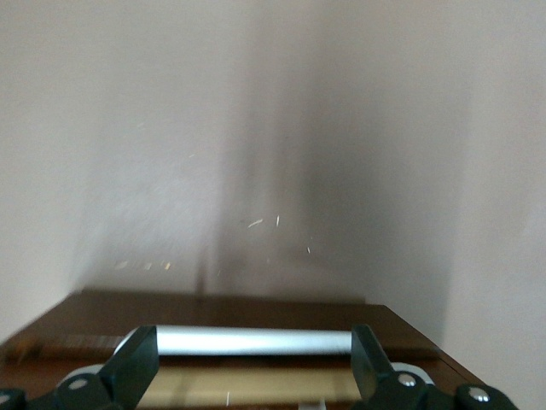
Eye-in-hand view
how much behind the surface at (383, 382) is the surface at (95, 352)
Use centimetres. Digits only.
9
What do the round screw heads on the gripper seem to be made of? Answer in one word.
Metal
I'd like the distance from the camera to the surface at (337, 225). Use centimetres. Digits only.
35
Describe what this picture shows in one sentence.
Two dark gripper fingers with visible screws are at the bottom edge, in front of a brown surface with a shiny pale horizontal strip, with a plain, scuffed greyish wall behind.
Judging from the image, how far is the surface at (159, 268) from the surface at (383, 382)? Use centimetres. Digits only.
27
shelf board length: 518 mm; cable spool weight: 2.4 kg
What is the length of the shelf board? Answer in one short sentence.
The shelf board is 518 mm long.
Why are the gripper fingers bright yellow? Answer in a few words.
They're black, not yellow.
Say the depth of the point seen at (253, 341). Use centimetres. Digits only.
20
